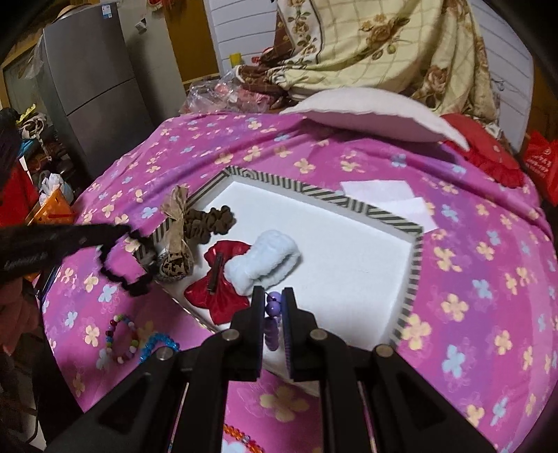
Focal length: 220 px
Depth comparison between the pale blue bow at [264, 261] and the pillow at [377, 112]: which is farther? The pillow
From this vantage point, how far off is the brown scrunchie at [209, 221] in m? ~0.30m
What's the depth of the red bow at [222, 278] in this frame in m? ~0.24m
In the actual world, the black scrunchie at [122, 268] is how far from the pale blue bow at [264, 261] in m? ~0.25m
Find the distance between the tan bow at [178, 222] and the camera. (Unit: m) ~0.27m
